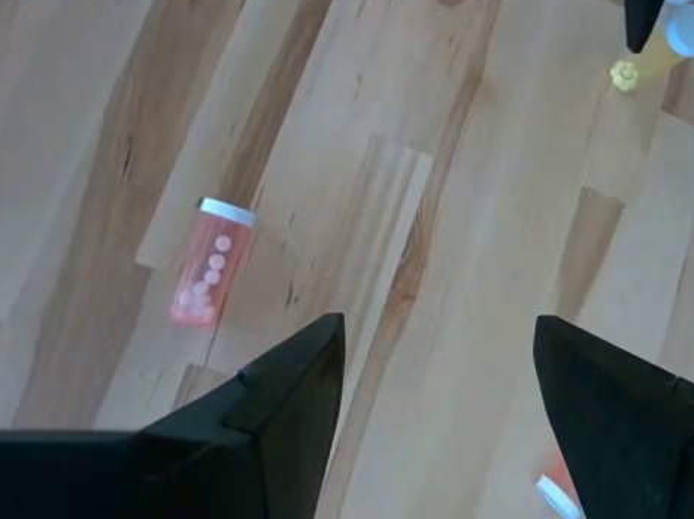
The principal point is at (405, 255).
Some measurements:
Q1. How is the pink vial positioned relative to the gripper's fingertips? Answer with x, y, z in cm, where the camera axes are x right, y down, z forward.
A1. (-10.9, -2.6, 14.9)

